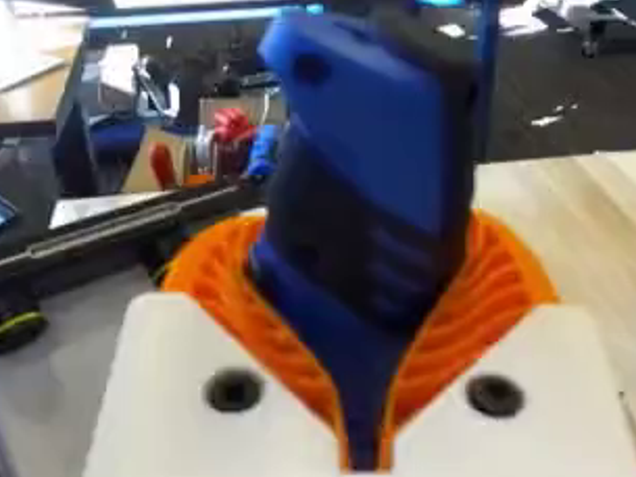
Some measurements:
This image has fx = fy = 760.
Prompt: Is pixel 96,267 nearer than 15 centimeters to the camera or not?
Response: Nope

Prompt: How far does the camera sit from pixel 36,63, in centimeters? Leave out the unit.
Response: 158.9

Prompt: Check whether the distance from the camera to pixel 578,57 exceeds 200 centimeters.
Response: Yep

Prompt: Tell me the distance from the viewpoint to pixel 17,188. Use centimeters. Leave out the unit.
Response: 184.6

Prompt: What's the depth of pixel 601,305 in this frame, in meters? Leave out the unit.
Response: 0.722

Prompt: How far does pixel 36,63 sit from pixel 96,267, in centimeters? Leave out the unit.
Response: 145.9

